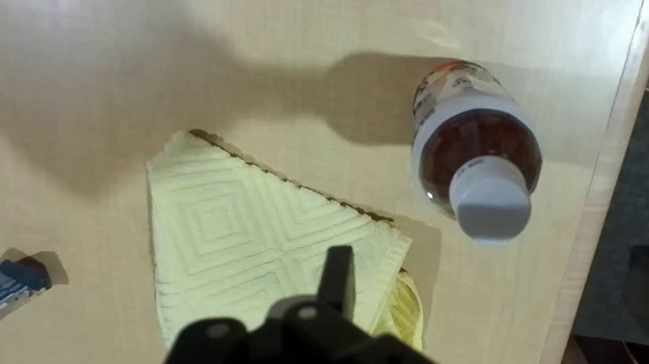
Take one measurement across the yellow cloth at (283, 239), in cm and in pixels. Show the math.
True size ≈ 19.7 cm
Edge pixels: (152, 237), (412, 241)
Size in the image = √((412 − 152)² + (241 − 237)²) = 260 px
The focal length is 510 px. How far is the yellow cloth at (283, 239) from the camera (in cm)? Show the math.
Distance from the camera = focal length × true size ÷ size in the image = 510 × 19.7 ÷ 260 = 38.6 cm
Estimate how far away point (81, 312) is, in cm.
48.4
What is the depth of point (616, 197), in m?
0.74
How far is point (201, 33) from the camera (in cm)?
37.5
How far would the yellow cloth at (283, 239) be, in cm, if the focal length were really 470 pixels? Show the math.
Distance from the camera = focal length × true size ÷ size in the image = 470 × 19.7 ÷ 260 = 35.6 cm
